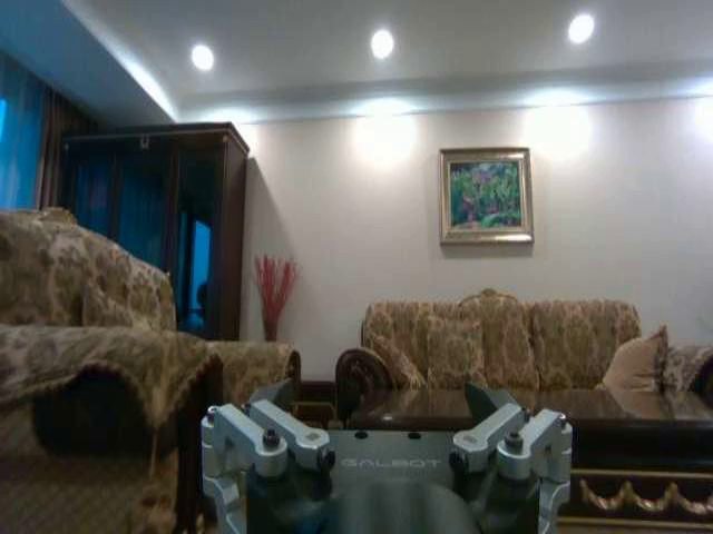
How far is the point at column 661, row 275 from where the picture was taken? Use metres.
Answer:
Around 2.94m.
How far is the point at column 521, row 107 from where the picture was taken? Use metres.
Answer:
Around 3.26m.
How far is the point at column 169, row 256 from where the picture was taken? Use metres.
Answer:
Around 2.93m.
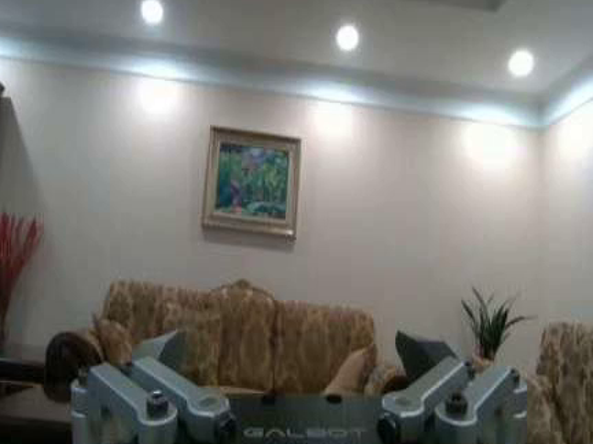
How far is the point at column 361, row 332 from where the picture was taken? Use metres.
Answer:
Around 3.38m.
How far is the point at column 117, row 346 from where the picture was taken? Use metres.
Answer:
Around 2.73m.
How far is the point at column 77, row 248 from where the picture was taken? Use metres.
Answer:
Around 3.51m.
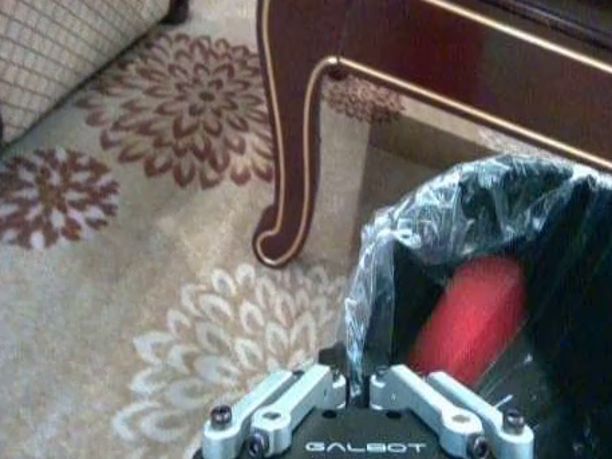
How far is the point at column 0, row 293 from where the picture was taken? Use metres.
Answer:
Around 0.65m.
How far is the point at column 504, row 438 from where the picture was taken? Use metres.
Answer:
Around 0.13m.
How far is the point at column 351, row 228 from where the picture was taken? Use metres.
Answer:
Around 0.90m.
